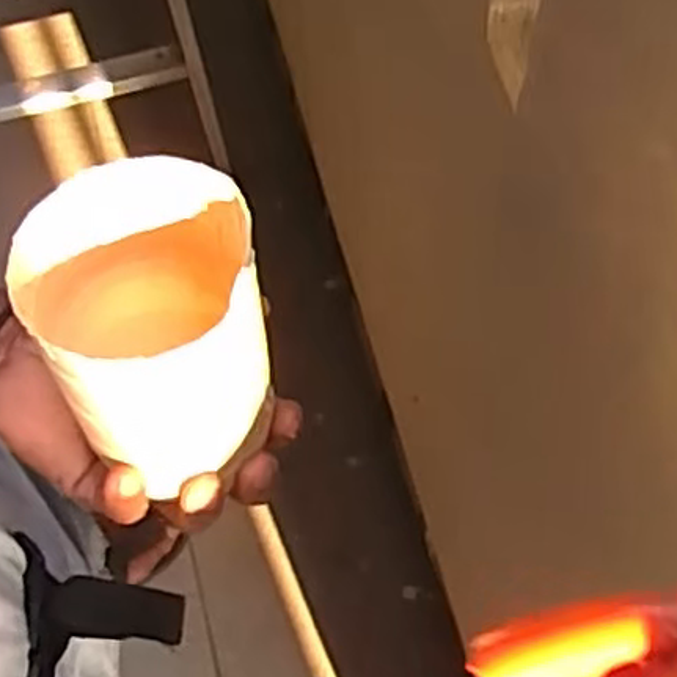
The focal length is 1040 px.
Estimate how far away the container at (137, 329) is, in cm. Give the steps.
Edges: (154, 156), (154, 501)
Physical size: about 13.5 cm
Apparent size = 501 - 156 = 345 px
Distance from the camera = focal length * physical size / apparent size = 1040 * 13.5 / 345 = 40.7 cm
